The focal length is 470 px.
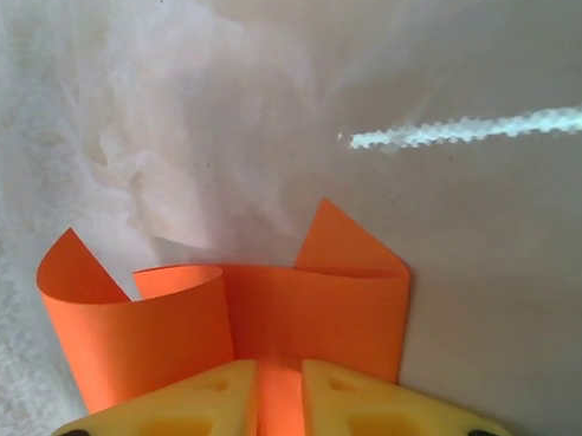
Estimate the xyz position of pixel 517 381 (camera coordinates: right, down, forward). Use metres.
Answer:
(0.030, 0.022, 0.063)

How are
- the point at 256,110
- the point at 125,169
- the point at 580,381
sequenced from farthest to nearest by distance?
the point at 125,169
the point at 256,110
the point at 580,381

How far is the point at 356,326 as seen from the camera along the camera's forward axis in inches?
3.08

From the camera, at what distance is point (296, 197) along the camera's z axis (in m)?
0.081

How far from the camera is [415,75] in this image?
0.061 metres

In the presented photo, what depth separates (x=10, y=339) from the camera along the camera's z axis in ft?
0.917

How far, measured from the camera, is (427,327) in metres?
0.071

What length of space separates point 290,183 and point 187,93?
3.1 cm

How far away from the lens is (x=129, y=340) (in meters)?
0.091

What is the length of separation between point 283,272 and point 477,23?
52 millimetres

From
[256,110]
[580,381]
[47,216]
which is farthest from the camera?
[47,216]

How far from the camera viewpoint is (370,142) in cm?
6.8

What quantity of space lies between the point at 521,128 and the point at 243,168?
0.050m

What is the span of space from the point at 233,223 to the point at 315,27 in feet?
0.141

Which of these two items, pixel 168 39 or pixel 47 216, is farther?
pixel 47 216

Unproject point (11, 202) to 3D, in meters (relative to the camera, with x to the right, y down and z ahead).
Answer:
(-0.124, -0.007, 0.201)

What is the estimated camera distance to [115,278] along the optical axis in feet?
0.473

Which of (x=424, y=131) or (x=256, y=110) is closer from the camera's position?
(x=424, y=131)

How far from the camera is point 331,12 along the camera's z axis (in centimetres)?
6.6

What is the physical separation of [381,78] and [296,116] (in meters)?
0.017

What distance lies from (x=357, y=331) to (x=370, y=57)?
4.3 centimetres

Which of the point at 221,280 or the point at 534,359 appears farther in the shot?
the point at 221,280

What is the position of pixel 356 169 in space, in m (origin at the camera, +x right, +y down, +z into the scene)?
(0.010, -0.007, 0.071)
